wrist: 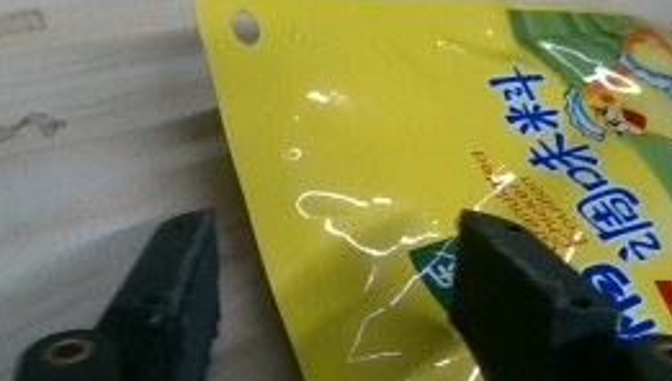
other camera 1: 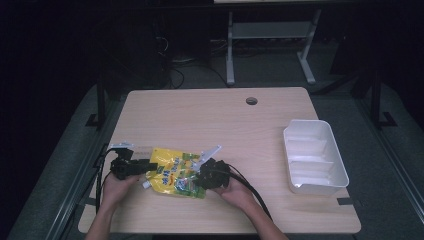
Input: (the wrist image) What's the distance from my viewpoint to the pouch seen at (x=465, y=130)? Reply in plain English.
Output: Approximately 136 mm.
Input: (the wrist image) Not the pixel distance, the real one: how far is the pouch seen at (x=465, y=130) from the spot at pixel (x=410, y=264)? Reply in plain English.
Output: It's about 45 mm.
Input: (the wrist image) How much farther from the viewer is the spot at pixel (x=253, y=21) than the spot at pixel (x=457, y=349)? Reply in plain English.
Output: About 24 mm further away.
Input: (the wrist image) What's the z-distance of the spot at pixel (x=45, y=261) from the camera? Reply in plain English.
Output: That's 100 mm.
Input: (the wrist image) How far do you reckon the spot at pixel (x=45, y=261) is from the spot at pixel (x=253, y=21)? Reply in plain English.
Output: It's about 65 mm.
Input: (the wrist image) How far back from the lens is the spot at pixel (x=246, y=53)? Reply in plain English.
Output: About 115 mm.
